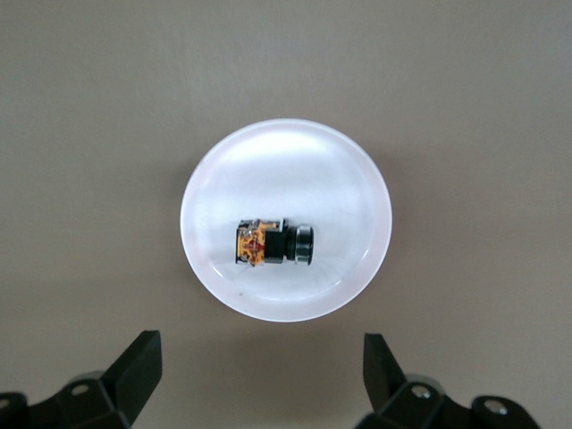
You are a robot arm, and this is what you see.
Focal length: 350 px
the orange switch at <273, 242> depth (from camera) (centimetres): 29
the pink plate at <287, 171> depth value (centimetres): 31
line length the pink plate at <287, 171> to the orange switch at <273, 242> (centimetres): 7
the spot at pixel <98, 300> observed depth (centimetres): 34
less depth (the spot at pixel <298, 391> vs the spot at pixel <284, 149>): spot at pixel <284, 149>
